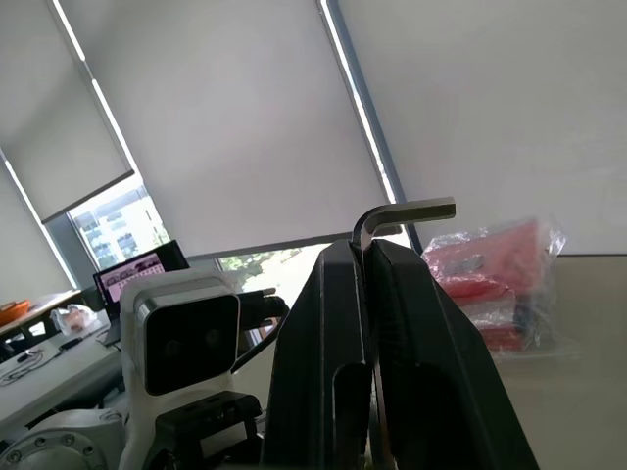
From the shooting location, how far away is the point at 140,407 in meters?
0.160

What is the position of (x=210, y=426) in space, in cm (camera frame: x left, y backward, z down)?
(3.8, -14.7, 7.4)

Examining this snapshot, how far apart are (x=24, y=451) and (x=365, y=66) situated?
36.22 inches

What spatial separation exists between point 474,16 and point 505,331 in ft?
1.861

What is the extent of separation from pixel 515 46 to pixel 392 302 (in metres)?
0.764

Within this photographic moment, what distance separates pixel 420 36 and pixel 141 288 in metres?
0.804

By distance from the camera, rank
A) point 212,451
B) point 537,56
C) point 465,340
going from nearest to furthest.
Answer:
1. point 465,340
2. point 212,451
3. point 537,56

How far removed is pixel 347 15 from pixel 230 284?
2.928 feet

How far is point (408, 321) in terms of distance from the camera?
65 mm

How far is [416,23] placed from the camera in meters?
0.766

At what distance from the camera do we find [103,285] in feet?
4.238

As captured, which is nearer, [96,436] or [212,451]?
[212,451]

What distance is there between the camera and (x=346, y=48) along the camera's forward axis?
918 millimetres

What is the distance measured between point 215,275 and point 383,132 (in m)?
0.864

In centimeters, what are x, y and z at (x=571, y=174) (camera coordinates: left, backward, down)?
(-46.8, -68.3, -10.7)

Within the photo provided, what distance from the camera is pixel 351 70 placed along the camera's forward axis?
93.2cm

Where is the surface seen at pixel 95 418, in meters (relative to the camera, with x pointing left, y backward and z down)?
(0.119, -0.213, 0.103)

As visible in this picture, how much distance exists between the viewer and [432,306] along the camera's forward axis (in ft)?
0.222

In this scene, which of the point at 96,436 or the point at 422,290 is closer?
the point at 422,290

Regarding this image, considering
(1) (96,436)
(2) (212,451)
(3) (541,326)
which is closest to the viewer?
(2) (212,451)

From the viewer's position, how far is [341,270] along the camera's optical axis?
77mm

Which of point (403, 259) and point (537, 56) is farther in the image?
point (537, 56)

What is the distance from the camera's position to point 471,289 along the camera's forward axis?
49.6 cm
